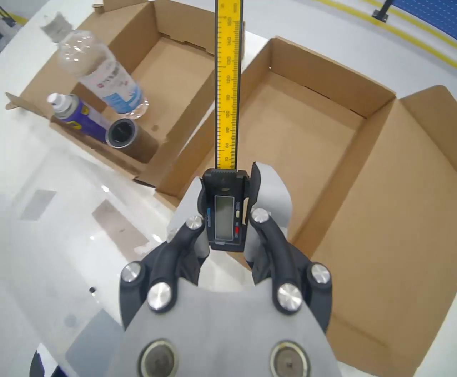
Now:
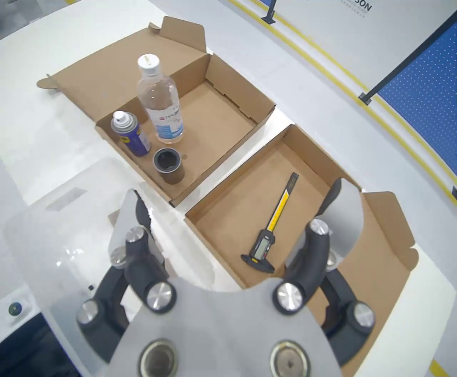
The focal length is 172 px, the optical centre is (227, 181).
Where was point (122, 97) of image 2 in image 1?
[70, 84]
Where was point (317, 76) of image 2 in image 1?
[316, 8]
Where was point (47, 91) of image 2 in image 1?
[17, 112]
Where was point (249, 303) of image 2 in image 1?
on the gripper
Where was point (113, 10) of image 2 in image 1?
[61, 12]
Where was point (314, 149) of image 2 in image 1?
[311, 61]
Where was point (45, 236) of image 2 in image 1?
[44, 248]
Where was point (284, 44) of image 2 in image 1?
out of view
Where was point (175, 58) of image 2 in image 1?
[117, 23]
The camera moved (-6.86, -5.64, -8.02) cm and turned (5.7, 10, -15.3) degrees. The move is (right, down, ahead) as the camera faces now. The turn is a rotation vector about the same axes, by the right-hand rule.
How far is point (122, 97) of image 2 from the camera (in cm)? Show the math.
In image 1: (70, 84)
Lens distortion: too large to triangulate
Depth by eye ≈ 34.6 cm
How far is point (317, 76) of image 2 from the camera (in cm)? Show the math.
In image 1: (316, 8)
Lens distortion: too large to triangulate
Depth by eye ≈ 177.9 cm
